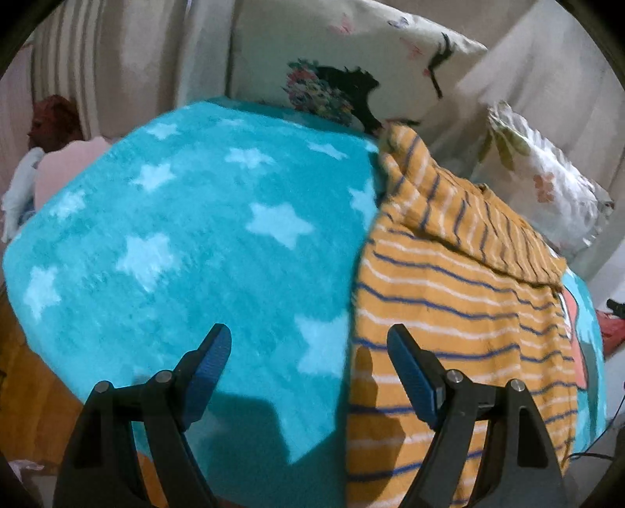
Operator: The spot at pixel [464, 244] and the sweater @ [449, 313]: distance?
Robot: 0.093 m
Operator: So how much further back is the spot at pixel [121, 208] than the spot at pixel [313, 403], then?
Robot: 0.051 m
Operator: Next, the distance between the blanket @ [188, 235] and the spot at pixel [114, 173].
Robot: 0.155 m
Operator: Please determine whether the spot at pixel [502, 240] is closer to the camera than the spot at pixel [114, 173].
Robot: Nope
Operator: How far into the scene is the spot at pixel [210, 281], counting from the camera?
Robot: 0.156 m
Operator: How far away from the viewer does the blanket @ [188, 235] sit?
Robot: 0.175 m
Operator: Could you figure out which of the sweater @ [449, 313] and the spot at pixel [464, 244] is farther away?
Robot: The spot at pixel [464, 244]
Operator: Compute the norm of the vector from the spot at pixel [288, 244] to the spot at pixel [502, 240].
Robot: 0.282 m
